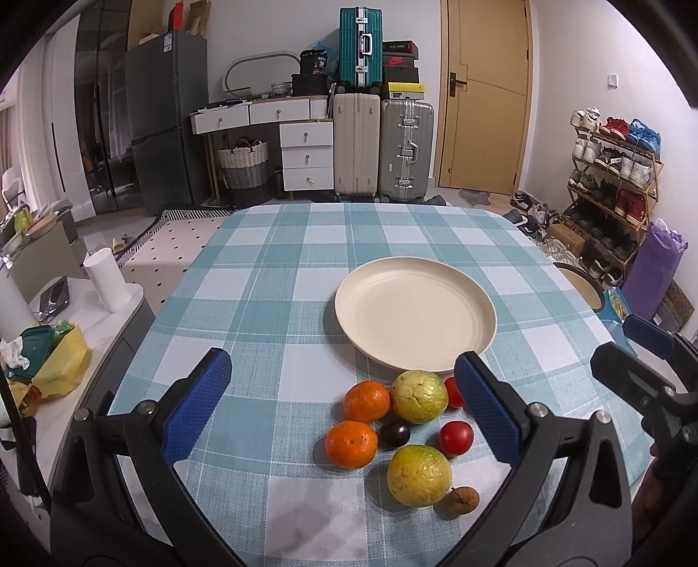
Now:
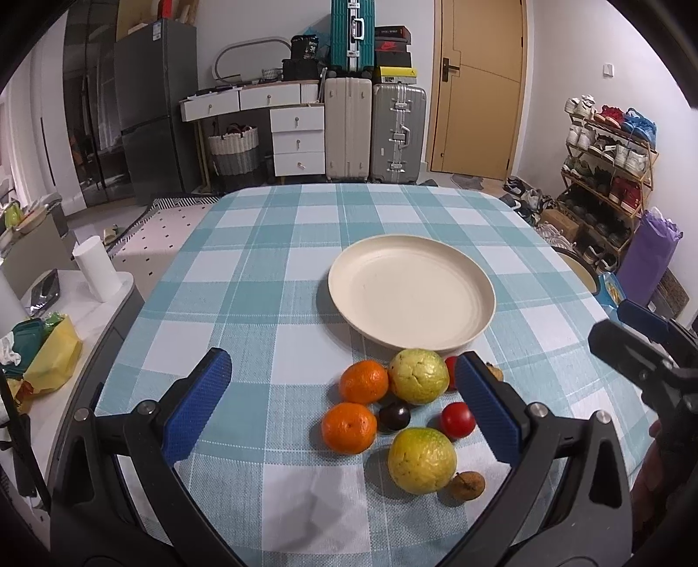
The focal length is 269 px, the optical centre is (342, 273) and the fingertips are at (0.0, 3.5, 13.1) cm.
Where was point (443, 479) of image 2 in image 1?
[438, 494]
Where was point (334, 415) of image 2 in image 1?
[338, 432]
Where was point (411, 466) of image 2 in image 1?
[408, 481]
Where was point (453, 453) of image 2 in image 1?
[448, 470]
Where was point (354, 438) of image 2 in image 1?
[355, 453]
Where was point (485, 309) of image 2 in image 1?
[486, 330]
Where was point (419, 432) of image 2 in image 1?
[417, 449]
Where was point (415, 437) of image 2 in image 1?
[413, 453]
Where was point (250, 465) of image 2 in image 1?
[256, 476]
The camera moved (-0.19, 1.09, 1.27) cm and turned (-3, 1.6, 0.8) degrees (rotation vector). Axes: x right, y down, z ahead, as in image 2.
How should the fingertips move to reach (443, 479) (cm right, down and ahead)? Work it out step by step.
Match in image 1: (438, 494)
Lens distortion: too large to triangulate
Estimated depth ≈ 14.5 cm
Right of the camera ≈ 7.5 cm
Down from the camera ≈ 15.3 cm
Offset = (right, down, depth) − fingertips = (7.5, 15.3, 14.5) − (0.0, 3.5, 13.1) = (7.5, 11.8, 1.4) cm
Would closing now pinch that exact spot? no
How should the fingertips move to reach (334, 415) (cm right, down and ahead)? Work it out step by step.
Match in image 1: (338, 432)
Lens distortion: too large to triangulate
Estimated depth ≈ 20.0 cm
Right of the camera ≈ -0.6 cm
Down from the camera ≈ 11.8 cm
Offset = (right, down, depth) − fingertips = (-0.6, 11.8, 20.0) − (0.0, 3.5, 13.1) = (-0.6, 8.3, 6.9) cm
Would closing now pinch that exact spot? no
